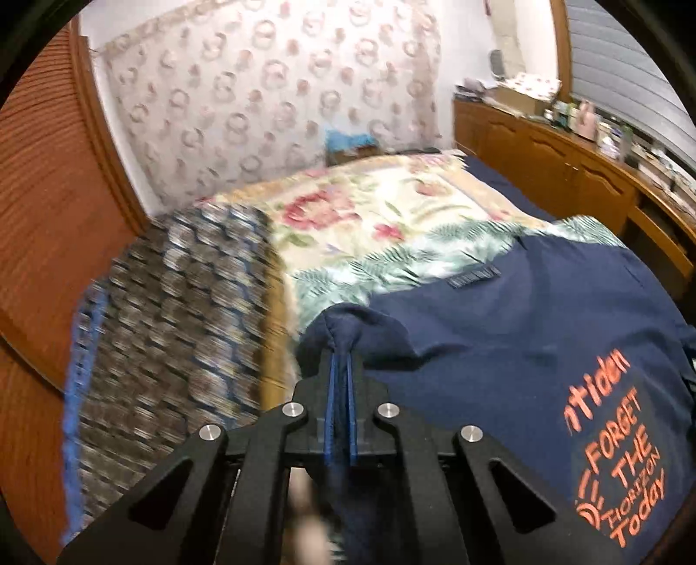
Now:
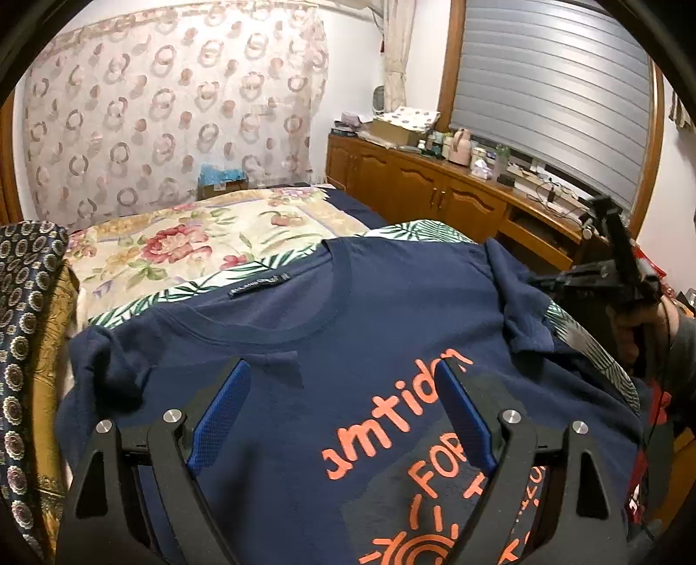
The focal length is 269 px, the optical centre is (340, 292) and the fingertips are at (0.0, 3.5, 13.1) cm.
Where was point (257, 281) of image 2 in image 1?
[475, 275]
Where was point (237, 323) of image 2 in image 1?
[469, 313]
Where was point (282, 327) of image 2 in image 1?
[503, 319]
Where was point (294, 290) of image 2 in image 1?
[505, 286]
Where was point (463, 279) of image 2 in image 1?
[623, 284]
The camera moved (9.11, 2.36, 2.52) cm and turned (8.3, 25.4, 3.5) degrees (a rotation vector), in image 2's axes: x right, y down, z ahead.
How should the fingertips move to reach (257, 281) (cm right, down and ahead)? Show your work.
In image 1: (475, 275)
Lens distortion: too large to triangulate
Depth: about 23.9 cm
Right of the camera: about -7.6 cm
Down from the camera: about -1.0 cm
Offset = (right, down, depth) - fingertips = (-7.6, -1.0, 23.9) - (0.0, 3.5, 13.1) = (-7.6, -4.5, 10.8) cm
Would the fingertips close on that exact spot? no
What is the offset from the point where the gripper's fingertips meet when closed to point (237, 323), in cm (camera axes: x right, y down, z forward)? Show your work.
In image 1: (469, 313)
Lens distortion: too large to triangulate
Depth: about 20.7 cm
Right of the camera: about -8.4 cm
Down from the camera: about 2.5 cm
Offset = (right, down, depth) - fingertips = (-8.4, 2.5, 20.7) - (0.0, 3.5, 13.1) = (-8.4, -1.0, 7.6) cm
Would the fingertips close on that exact spot? no
